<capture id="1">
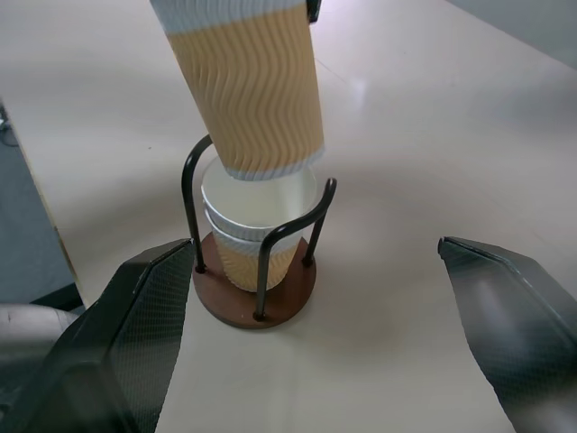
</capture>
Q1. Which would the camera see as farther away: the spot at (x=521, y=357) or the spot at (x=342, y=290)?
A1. The spot at (x=342, y=290).

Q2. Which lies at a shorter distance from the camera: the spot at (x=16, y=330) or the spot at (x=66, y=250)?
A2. The spot at (x=66, y=250).

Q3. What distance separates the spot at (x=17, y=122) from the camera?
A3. Approximately 15.5 inches.

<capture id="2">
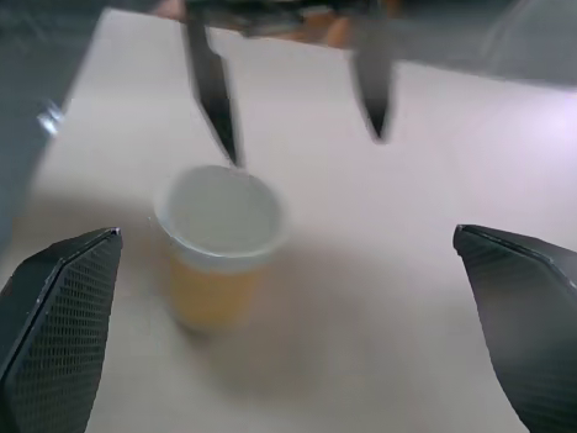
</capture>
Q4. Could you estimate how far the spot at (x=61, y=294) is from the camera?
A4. Approximately 2.7 inches.

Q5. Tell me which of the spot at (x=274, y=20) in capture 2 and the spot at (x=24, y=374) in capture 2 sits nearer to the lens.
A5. The spot at (x=24, y=374) in capture 2.

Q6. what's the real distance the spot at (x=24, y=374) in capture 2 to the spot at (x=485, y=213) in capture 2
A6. Approximately 18.0 inches.

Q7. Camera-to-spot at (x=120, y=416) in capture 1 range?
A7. Approximately 2.4 inches.

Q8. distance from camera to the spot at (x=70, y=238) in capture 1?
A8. Approximately 12.3 inches.

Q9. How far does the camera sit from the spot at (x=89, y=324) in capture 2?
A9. Approximately 3.2 inches.

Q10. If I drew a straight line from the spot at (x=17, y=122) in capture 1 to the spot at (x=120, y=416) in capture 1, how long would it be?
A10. Approximately 17.7 inches.

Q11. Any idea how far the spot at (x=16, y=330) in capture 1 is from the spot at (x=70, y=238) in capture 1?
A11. Approximately 8.3 inches.

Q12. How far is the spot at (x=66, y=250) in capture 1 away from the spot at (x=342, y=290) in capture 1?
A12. Approximately 9.5 inches.

